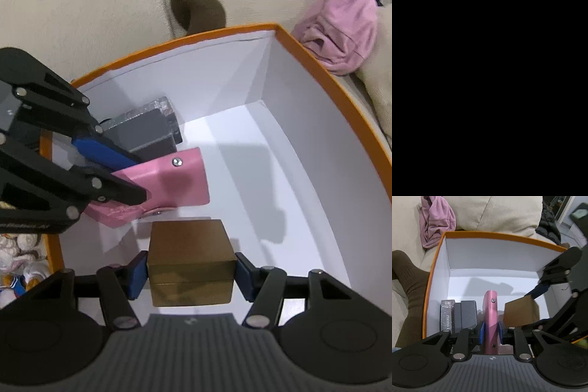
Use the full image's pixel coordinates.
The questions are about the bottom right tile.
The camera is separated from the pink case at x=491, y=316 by 13.7 cm.
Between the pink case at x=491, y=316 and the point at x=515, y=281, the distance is 17.6 cm.
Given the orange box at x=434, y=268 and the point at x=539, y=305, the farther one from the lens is the point at x=539, y=305.
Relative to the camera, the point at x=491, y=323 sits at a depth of 13.3 cm.
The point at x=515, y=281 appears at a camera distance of 28.9 cm.
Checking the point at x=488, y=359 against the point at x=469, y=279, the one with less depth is the point at x=488, y=359.
